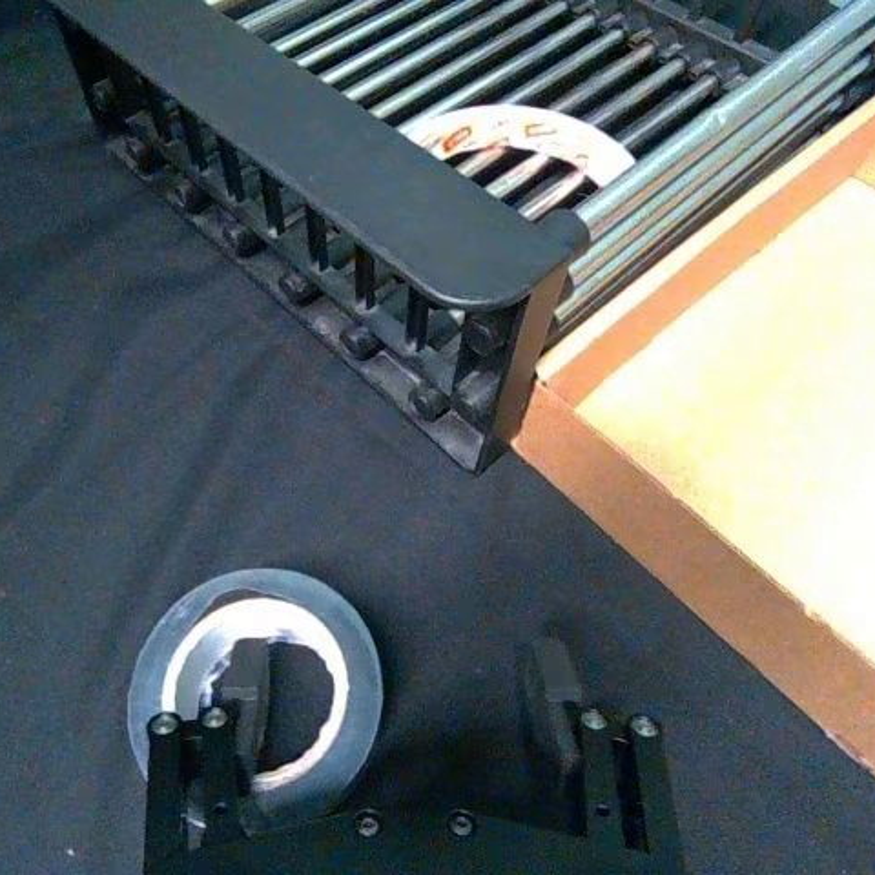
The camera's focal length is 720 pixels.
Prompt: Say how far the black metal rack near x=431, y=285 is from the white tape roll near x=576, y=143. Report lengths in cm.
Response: approx. 16.2 centimeters

